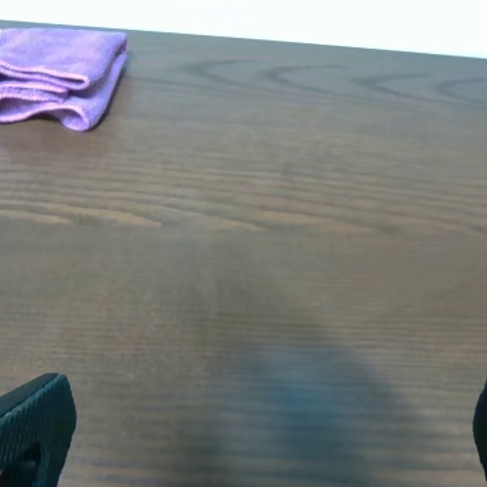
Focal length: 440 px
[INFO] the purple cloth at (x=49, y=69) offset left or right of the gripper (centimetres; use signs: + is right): -18.6
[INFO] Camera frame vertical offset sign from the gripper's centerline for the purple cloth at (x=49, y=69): up
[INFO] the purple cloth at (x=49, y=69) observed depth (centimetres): 36.6
